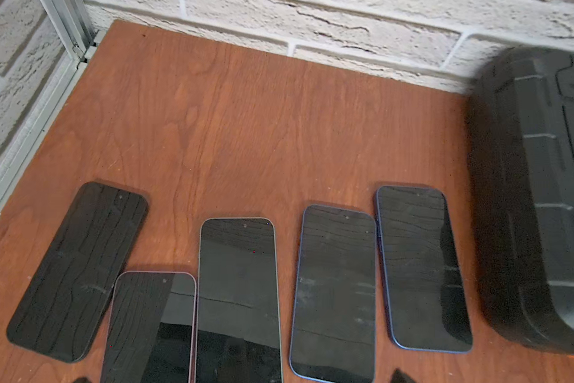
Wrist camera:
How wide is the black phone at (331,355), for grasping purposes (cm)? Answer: Close to 7 centimeters.
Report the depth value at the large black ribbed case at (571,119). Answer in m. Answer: I'd estimate 0.28 meters.
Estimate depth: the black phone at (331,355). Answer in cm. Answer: Estimated at 25 centimeters.
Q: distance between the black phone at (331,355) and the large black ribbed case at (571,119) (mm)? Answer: They're about 305 millimeters apart.
